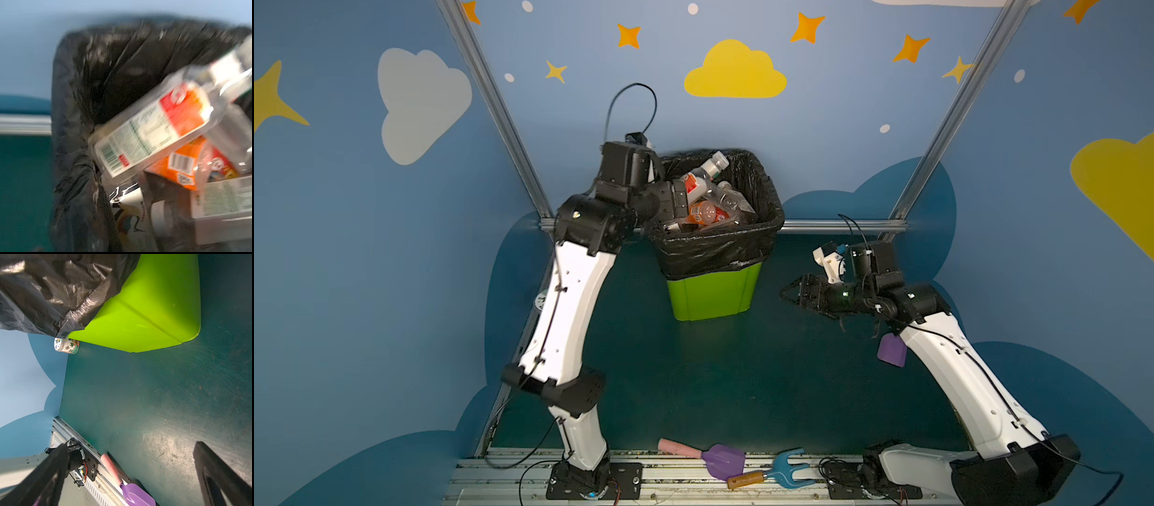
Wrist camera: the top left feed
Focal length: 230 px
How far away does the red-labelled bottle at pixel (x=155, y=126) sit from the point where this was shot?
Roughly 26.3 cm.

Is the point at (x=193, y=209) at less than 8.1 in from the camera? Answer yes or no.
no

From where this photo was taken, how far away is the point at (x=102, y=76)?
29.5 cm.

